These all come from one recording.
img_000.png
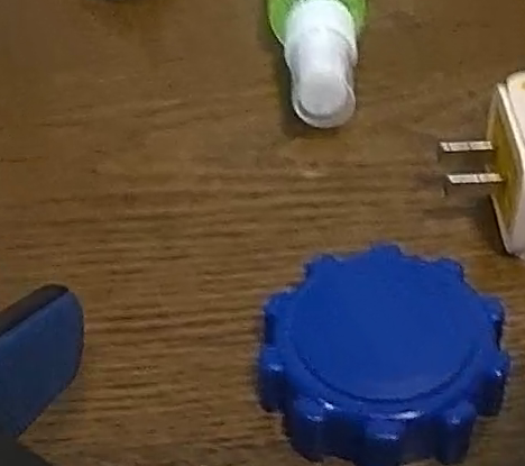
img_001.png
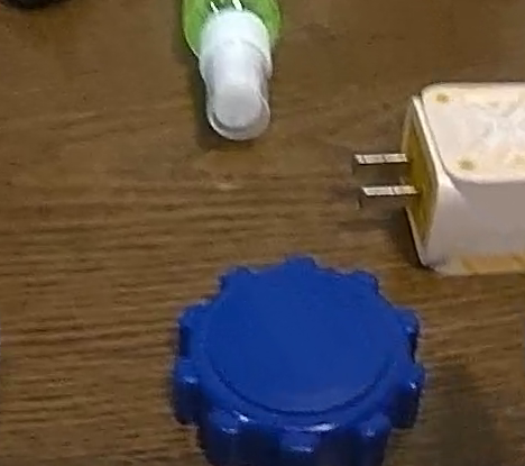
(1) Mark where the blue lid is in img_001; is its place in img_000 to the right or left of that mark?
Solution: Right
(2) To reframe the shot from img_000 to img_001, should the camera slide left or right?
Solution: Right
